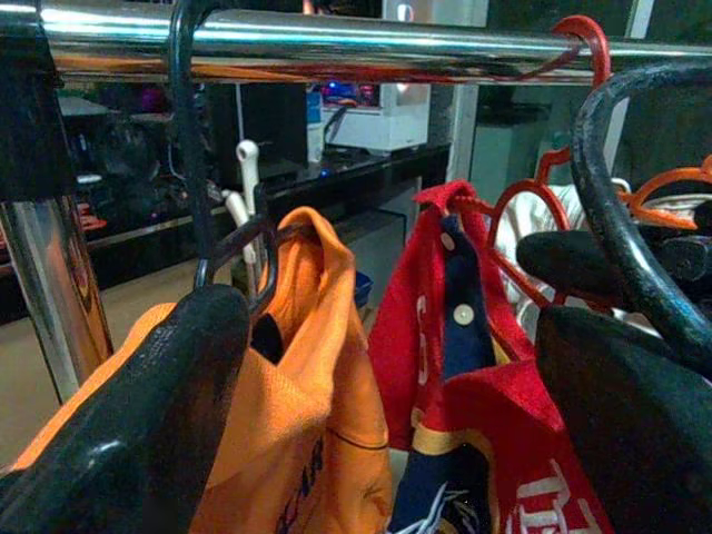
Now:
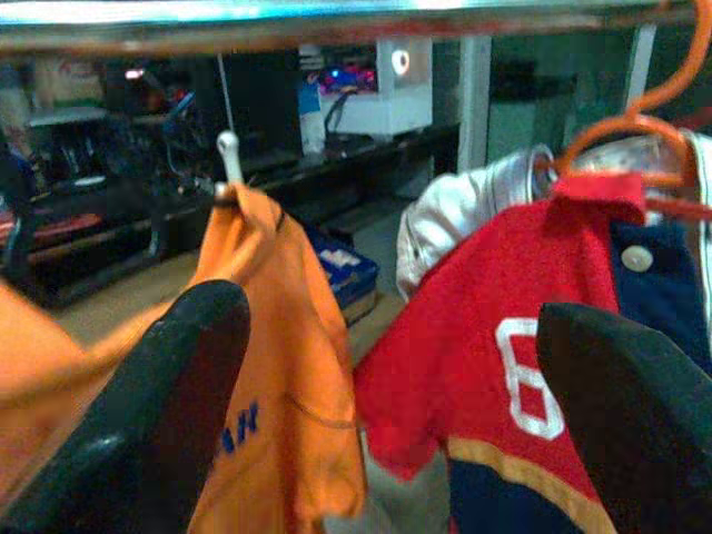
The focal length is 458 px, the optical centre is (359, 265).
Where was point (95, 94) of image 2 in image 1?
[83, 85]
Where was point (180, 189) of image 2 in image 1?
[184, 194]
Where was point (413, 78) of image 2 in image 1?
[413, 96]
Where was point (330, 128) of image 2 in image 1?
[328, 140]
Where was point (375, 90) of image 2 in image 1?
[375, 105]
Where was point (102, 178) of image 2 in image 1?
[99, 178]
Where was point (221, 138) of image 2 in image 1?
[241, 146]
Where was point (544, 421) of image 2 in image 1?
hidden
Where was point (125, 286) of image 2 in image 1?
[122, 294]
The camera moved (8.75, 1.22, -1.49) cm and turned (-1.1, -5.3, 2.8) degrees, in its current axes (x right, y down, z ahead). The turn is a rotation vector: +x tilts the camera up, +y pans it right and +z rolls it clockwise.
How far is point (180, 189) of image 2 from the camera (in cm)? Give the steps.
Match in image 1: (184, 194)
Lens distortion: small
Corrected for the turn = (184, 194) rotated by (1.1, 5.3, -2.8) degrees = (227, 195)
Disparity in x = 227 − 180 = 47 px
Pixels from centre = 227 − 359 = -132 px
Depth = (focal length × move right − pixels from centre × move ahead) / disparity = (458 × 8.75 − (-132) × (-1.49)) / 47 = (4007.5 − 196.68) / 47 = 3810.82 / 47 = 81.1 cm
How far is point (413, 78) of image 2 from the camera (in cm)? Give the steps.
Match in image 1: (413, 96)
Lens distortion: small
Corrected for the turn = (413, 96) rotated by (1.1, 5.3, -2.8) degrees = (448, 80)
Disparity in x = 448 − 413 = 35 px
Pixels from centre = 448 − 359 = 89 px
Depth = (focal length × move right − pixels from centre × move ahead) / disparity = (458 × 8.75 − 89 × (-1.49)) / 35 = (4007.5 − (-132.61)) / 35 = 4140.11 / 35 = 118.3 cm
